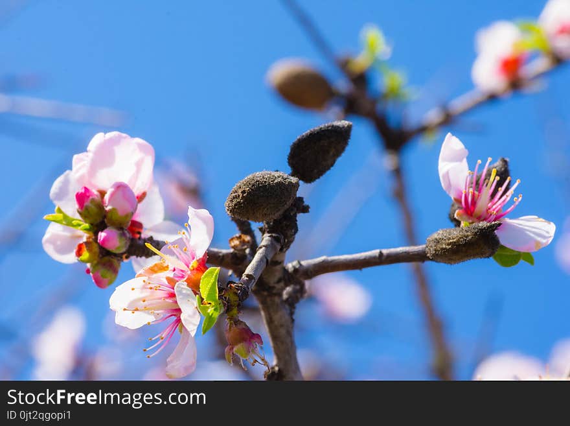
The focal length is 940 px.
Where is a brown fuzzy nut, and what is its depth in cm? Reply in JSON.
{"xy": [262, 196], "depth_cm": 30.5}
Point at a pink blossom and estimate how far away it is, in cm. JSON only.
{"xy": [170, 294], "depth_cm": 32.7}
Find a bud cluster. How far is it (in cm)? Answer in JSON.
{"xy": [106, 230], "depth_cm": 33.6}
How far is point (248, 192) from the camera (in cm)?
30.5
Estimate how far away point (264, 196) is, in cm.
30.5
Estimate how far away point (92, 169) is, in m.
0.345
